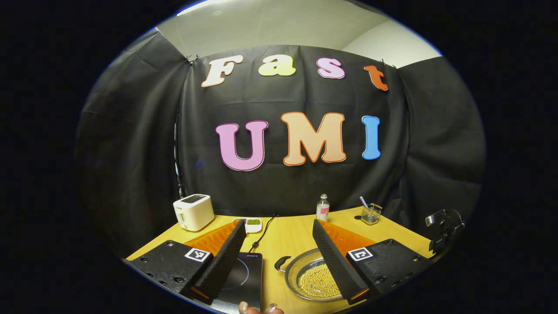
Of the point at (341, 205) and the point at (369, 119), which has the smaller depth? The point at (369, 119).
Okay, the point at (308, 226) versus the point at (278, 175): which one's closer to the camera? The point at (308, 226) is closer to the camera.
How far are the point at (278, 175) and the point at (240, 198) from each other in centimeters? Somewhere around 28.5 centimeters.
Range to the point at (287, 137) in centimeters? 72.2 centimeters.
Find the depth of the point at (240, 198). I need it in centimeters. Somewhere near 78.2 centimeters.
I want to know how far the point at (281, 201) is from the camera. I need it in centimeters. Roughly 77.2 centimeters from the viewpoint.
